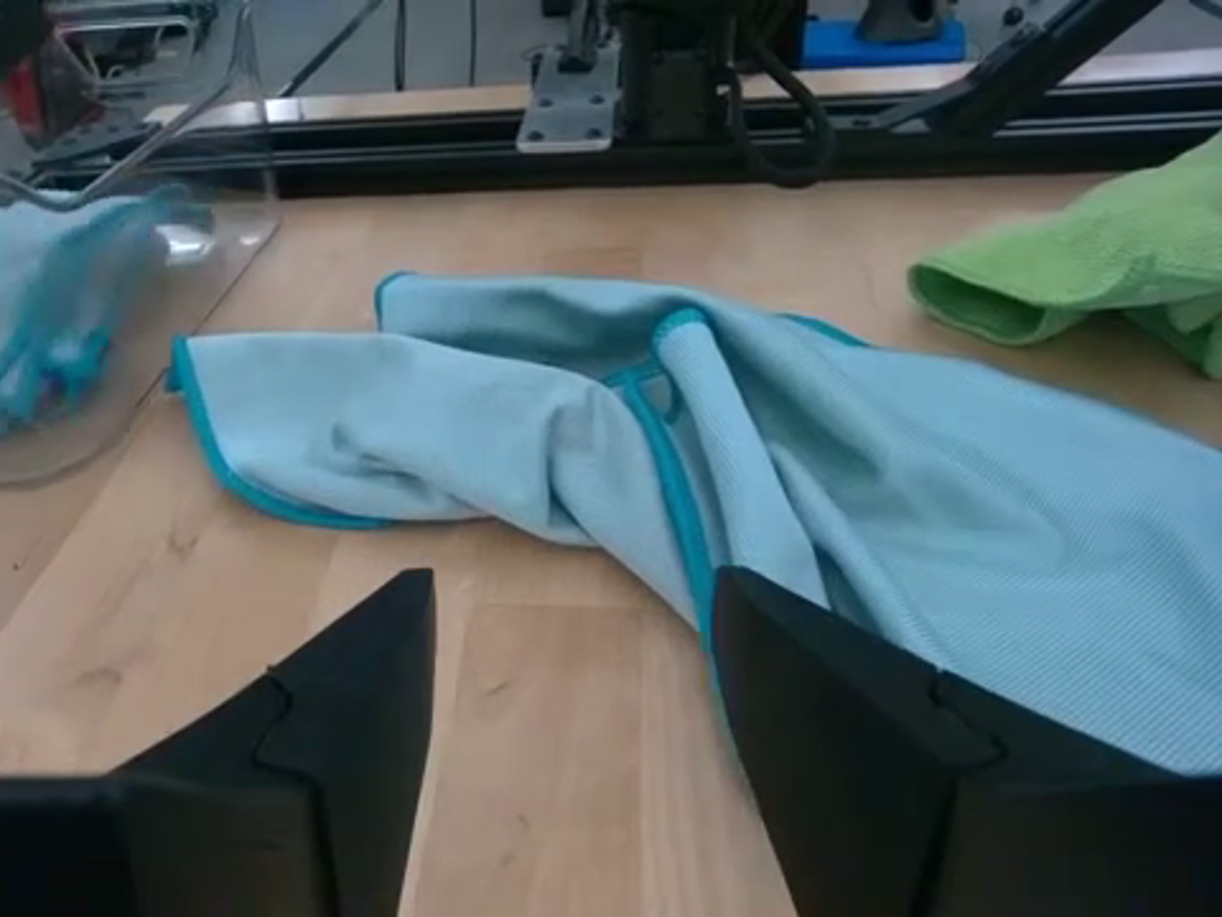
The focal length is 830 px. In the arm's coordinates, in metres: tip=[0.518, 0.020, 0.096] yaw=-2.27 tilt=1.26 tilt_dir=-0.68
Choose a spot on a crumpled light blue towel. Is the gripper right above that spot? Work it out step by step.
Crumpled light blue towel: at (701, 459)
Spot straight below the gripper: below the image
Error right in the image ≈ 0.040 m
Error up in the image ≈ 0.105 m
Image right, in the arm's axes = (cos(yaw), sin(yaw)) = (cos(-2.27), sin(-2.27)) = (-0.644, -0.765)
Image up, in the arm's axes = (-sin(yaw), cos(yaw)) = (0.765, -0.644)
Move = error right × image right + error up × image up = 0.040 × (-0.644, -0.765) + 0.105 × (0.765, -0.644) = (0.055, -0.098) m
Goal = tip + move = (0.518, 0.020) + (0.055, -0.098) = (0.573, -0.078) m
Length of the move = √(0.055² + (-0.098)²) = 0.112 m
Lined up (within 0.02 m)? 0.112 ≥ 0.02, so no
